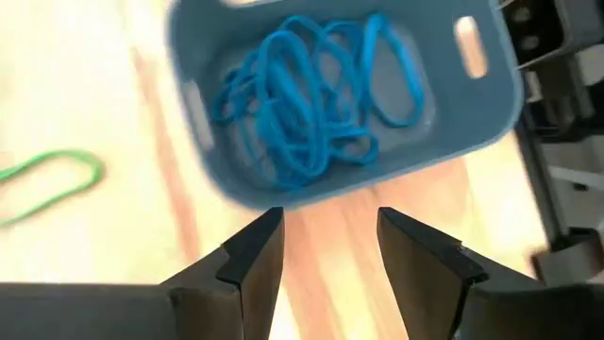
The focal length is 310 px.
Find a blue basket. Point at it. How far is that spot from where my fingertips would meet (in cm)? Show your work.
Where the fingertips would meet: pixel (333, 226), depth ≈ 11.0 cm
Blue basket: pixel (473, 107), depth ≈ 16.9 cm
Forward = object depth − fingertip depth = 16.9 − 11.0 = 5.9 cm
Right of the fingertips ≈ 8.4 cm
Down from the fingertips ≈ -5.6 cm
Total distance = √(forward² + right² + down²) = √(5.9² + 8.4² + (-5.6)²) = 11.7 cm
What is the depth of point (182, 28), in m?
0.13
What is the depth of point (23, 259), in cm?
15.9
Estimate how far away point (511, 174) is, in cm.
21.3
